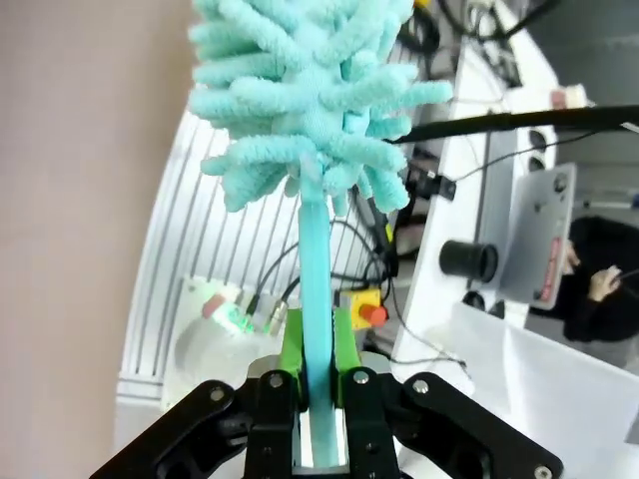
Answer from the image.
the spot at (583, 74) camera depth: 197.0 centimetres
more distant of the spot at (525, 270) / the spot at (496, 358): The spot at (525, 270)
lens-to-spot at (615, 283) distance: 102.3 centimetres
distance from camera to the spot at (351, 434): 8.6 centimetres
measured depth of the spot at (544, 13): 53.2 centimetres
depth at the spot at (269, 443): 8.4 centimetres
